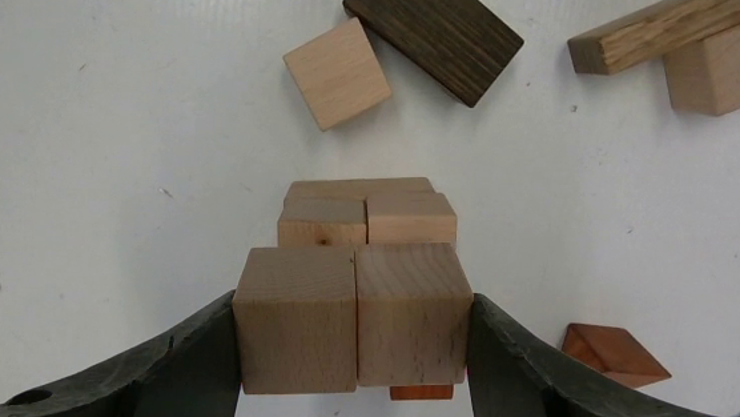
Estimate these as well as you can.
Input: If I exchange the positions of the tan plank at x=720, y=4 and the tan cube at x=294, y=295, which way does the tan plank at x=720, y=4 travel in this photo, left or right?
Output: Left
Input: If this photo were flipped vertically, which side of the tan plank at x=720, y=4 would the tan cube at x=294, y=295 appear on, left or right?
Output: Left
